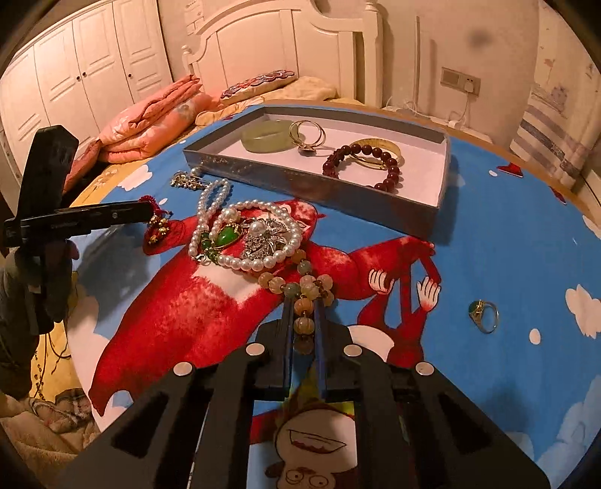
Depth check: is point column 380, row 245 in front of point column 482, row 349 from the camera's point of view? Yes or no? Answer: No.
What's the camera depth reading for point column 494, row 235? Answer: 15.2 centimeters.
How far does the camera sit from point column 334, row 326? Answer: 9.3 centimeters.
